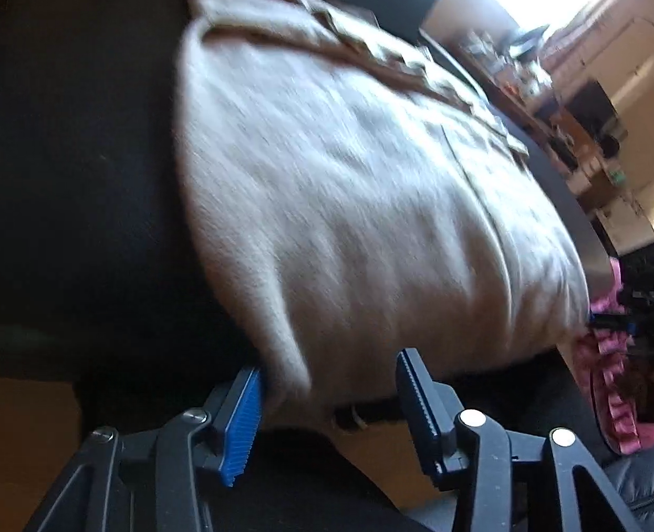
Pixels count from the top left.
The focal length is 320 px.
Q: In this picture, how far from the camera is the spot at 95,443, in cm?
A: 5.9 centimeters.
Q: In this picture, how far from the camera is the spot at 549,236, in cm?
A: 27.4 centimeters.
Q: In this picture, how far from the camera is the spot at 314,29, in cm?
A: 22.6 centimeters.
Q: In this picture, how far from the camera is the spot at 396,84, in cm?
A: 26.7 centimeters.
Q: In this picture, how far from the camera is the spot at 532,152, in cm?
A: 65.8 centimeters.
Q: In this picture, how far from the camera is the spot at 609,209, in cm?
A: 193.1 centimeters.
